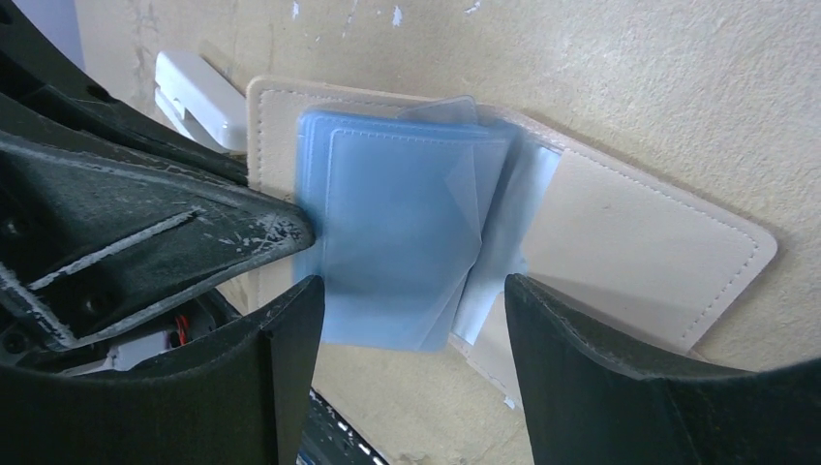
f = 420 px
* **left or right the card holder seen at (631,244):** Right.
* **the card holder seen at (631,244) depth from viewpoint:** 5 inches.
